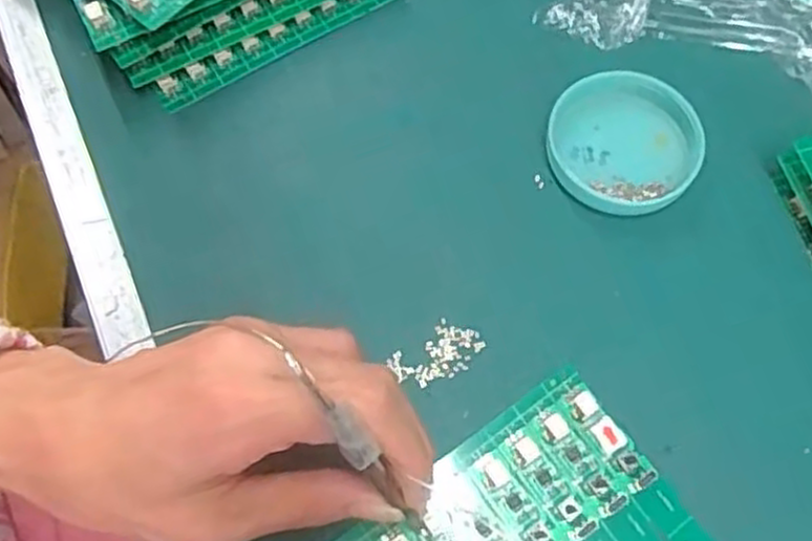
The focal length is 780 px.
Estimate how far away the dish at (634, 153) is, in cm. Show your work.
Endpoints: (545, 143), (706, 143)
Physical size ≈ 6.9 cm
Apparent size = 706 − 545 = 161 px
Distance = focal length × physical size / apparent size = 780 × 6.9 / 161 = 33.4 cm
